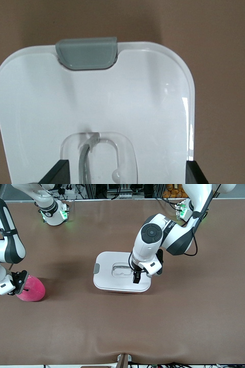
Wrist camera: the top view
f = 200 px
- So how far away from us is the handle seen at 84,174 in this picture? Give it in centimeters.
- 24.2 cm
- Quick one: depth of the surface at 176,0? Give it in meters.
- 0.337 m
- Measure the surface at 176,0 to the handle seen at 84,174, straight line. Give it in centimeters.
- 31.0 cm
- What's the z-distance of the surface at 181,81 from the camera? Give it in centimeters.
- 21.4 cm
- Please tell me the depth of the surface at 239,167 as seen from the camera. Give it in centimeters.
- 39.1 cm
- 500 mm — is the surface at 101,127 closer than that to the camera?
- yes
